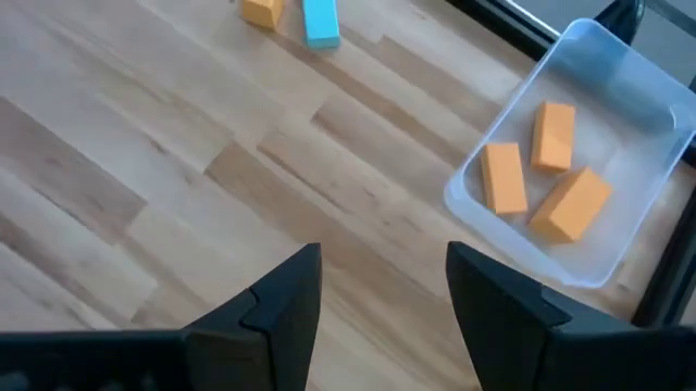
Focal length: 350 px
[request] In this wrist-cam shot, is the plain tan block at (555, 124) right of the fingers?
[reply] Yep
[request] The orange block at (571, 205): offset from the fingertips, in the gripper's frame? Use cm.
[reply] The fingertips will meet the orange block at (571, 205) after a gripper-frame move of 16.9 centimeters right, 5.3 centimeters down and 17.3 centimeters forward.
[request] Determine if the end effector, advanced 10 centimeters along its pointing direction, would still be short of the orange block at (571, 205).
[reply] Yep
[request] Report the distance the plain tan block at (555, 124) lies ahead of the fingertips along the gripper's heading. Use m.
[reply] The along-axis distance from the fingertips to the plain tan block at (555, 124) works out to 0.224 meters.
